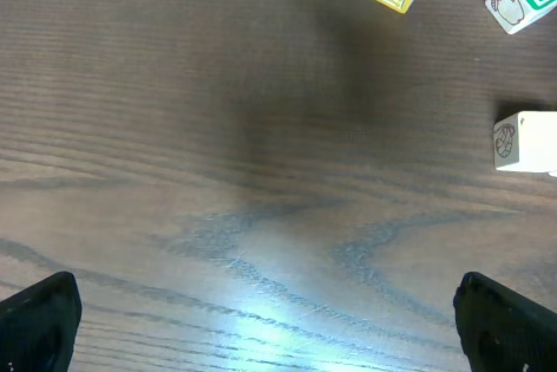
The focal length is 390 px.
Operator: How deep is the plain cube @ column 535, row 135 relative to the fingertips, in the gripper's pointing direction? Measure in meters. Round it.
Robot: 0.12 m
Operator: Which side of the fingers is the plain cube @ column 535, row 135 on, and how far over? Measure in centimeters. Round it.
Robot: 15 cm to the right
